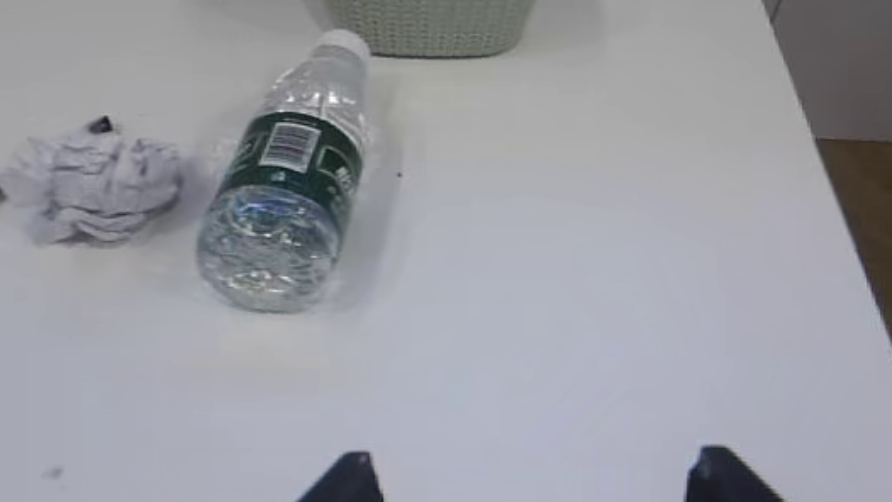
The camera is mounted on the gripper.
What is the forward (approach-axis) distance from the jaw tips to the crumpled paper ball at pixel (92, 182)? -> 28.2 centimeters
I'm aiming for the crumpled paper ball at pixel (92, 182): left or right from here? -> left
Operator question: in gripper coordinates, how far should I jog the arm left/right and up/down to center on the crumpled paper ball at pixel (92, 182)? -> left: 19.8 centimeters / down: 3.8 centimeters
